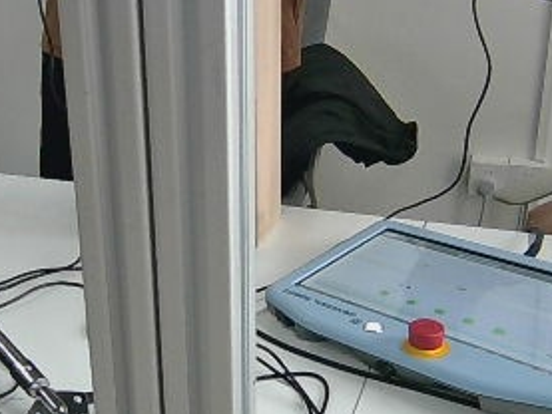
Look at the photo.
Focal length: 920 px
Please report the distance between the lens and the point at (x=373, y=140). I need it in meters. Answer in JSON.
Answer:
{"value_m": 1.986}
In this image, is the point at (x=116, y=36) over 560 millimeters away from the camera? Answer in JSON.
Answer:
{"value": false}
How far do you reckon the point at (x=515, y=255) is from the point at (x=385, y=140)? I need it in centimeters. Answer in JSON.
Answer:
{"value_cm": 110.3}
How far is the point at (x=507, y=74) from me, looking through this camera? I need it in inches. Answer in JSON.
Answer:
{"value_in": 88.2}
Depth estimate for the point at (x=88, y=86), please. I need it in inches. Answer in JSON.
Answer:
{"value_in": 12.4}
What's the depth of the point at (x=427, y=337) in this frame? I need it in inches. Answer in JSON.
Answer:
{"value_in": 29.8}
